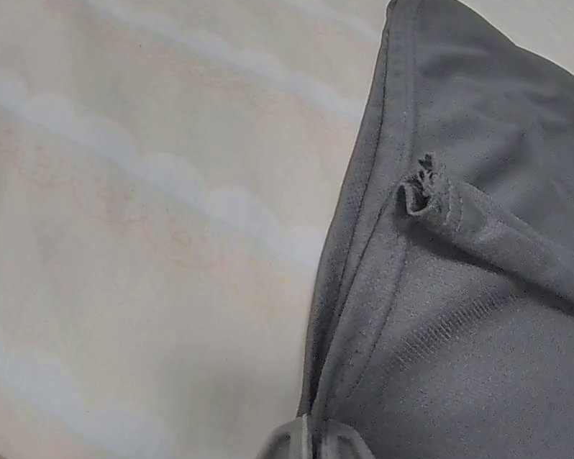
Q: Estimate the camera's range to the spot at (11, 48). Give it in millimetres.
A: 137
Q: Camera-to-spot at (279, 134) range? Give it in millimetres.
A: 150
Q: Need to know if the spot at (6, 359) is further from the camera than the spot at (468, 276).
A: no
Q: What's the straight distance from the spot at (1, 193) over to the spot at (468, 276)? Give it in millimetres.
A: 165
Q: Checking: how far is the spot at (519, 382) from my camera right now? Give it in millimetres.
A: 116
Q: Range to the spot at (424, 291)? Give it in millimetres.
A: 121
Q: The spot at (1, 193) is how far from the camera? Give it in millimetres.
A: 107
